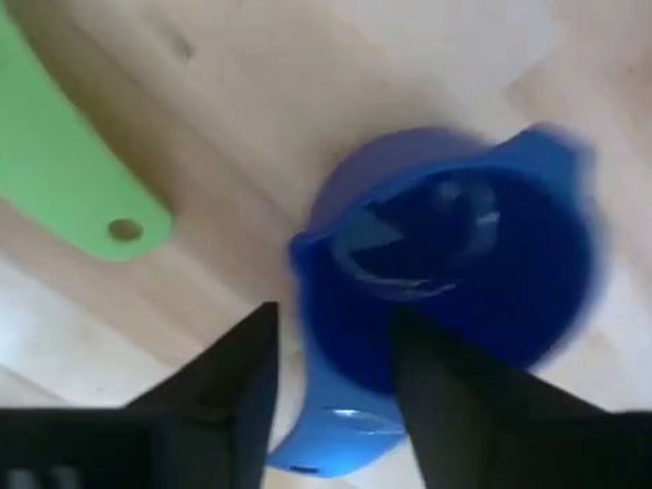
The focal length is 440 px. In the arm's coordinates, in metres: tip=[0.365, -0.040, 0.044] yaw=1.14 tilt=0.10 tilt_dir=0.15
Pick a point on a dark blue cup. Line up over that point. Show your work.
Dark blue cup: pixel (451, 265)
Going straight down, the gripper lands at: (315, 236)
Gap right in the picture ≈ 0.038 m
Gap up in the picture ≈ 0.001 m
Picture right, in the arm's axes = (cos(yaw), sin(yaw)) = (cos(1.14), sin(1.14)) = (0.418, 0.909)
Picture up, in the arm's axes = (-sin(yaw), cos(yaw)) = (-0.909, 0.418)
Move = gap right × picture right + gap up × picture up = 0.038 × (0.418, 0.909) + 0.001 × (-0.909, 0.418) = (0.015, 0.035) m
Goal = tip + move = (0.365, -0.040) + (0.015, 0.035) = (0.380, -0.005) m
Length of the move = √(0.015² + 0.035²) = 0.038 m
Already lined up (within 0.02 m)? 0.038 ≥ 0.02, so no
